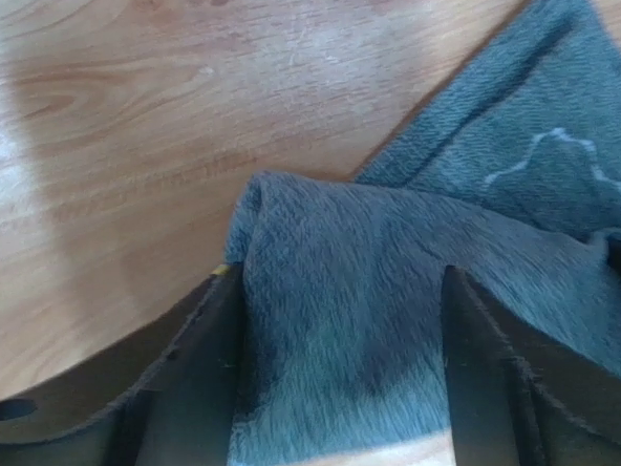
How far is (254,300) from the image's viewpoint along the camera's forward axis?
152mm

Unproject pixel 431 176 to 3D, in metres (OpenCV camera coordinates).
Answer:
(0.033, -0.015, 0.183)

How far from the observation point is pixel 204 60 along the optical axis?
0.524 feet

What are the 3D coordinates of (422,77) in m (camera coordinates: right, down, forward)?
(0.030, -0.041, 0.178)

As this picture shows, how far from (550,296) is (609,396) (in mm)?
105

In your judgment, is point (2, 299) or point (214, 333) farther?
point (2, 299)

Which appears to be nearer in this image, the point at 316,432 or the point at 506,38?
the point at 316,432

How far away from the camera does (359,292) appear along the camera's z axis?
161 mm

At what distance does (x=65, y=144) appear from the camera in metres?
0.157

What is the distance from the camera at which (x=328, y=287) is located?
0.517 feet

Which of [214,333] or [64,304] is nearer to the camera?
[214,333]

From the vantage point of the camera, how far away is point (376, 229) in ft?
0.553

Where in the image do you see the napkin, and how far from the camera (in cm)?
[550,150], 19.3 cm

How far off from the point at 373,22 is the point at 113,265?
0.290 ft

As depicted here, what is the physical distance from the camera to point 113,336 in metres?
0.177

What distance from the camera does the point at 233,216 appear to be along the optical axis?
168 mm

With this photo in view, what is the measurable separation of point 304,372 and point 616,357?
3.84 inches

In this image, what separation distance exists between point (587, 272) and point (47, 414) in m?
0.158
